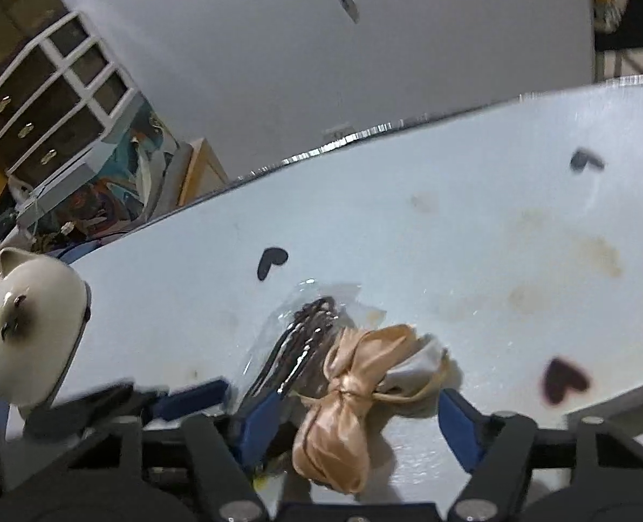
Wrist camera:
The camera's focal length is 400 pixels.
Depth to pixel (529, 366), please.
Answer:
19.5 centimeters
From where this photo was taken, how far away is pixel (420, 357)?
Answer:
19.9 centimeters
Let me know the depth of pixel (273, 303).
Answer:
29.6 centimeters
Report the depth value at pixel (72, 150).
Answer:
77.1 centimeters
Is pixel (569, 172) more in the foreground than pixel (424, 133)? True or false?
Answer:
true
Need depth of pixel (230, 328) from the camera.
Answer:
30.0 centimeters
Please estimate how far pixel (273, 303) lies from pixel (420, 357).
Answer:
13.1 centimeters
